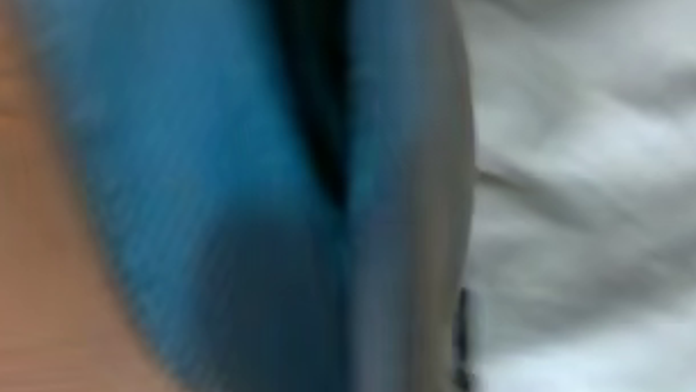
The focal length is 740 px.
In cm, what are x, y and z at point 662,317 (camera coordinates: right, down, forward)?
(14.0, 5.4, 32.5)

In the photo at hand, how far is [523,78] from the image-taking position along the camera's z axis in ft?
0.99

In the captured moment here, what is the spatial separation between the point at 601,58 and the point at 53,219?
0.26 metres

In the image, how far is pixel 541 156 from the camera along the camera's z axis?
1.025 feet

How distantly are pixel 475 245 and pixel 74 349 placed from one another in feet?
0.65

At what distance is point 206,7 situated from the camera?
298 mm

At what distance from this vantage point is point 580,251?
12.68 inches

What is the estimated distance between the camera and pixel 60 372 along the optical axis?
0.37 meters

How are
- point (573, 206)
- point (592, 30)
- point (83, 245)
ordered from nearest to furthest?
point (592, 30) < point (573, 206) < point (83, 245)

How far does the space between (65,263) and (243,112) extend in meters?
0.12

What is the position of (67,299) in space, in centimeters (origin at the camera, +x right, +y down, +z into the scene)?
(-13.2, 4.8, 36.0)

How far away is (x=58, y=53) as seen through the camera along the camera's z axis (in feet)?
1.06

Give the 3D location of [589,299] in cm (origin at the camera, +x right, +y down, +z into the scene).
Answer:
(10.8, 4.6, 32.7)

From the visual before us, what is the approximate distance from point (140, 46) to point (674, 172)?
0.23 m

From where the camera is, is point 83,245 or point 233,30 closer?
point 233,30

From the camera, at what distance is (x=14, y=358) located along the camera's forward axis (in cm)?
37.2

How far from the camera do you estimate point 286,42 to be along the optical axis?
0.976ft

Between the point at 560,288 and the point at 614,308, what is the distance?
0.086ft

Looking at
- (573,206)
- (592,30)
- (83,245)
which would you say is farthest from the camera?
(83,245)

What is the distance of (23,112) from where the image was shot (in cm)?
33.7

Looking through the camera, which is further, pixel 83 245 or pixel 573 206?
pixel 83 245

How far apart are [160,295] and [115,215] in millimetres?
42
